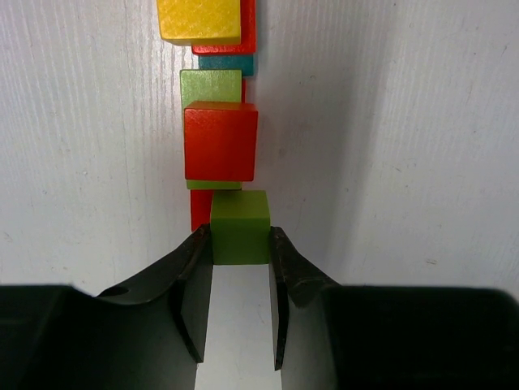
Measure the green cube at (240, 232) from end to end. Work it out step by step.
Actual size ≈ 3.3 cm
Edges: (240, 191), (240, 264)
Size in pixels = 264 - 191 = 73 px
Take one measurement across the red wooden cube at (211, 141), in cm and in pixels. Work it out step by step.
Actual size ≈ 2.4 cm
Edges: (184, 141), (255, 141)
Size in pixels = 255 - 184 = 71 px
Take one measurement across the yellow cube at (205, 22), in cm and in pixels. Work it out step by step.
Actual size ≈ 2.4 cm
Edges: (159, 22), (240, 22)
Size in pixels = 240 - 159 = 81 px
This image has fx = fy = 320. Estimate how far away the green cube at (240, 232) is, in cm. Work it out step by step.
Distance from the camera = focal length * actual size / size in pixels = 320 * 3.3 / 73 = 14.5 cm
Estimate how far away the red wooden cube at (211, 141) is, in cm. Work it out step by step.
Distance from the camera = focal length * actual size / size in pixels = 320 * 2.4 / 71 = 10.8 cm
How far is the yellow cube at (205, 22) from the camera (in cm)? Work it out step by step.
Distance from the camera = focal length * actual size / size in pixels = 320 * 2.4 / 81 = 9.5 cm
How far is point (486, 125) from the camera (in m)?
0.170
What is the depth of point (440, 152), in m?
0.175
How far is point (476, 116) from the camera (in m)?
0.168
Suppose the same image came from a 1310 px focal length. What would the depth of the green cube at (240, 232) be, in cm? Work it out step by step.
Distance from the camera = focal length * actual size / size in pixels = 1310 * 3.3 / 73 = 59.2 cm
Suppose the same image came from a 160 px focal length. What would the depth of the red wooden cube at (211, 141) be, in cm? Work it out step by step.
Distance from the camera = focal length * actual size / size in pixels = 160 * 2.4 / 71 = 5.4 cm
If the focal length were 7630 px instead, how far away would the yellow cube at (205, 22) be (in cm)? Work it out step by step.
Distance from the camera = focal length * actual size / size in pixels = 7630 * 2.4 / 81 = 226.1 cm
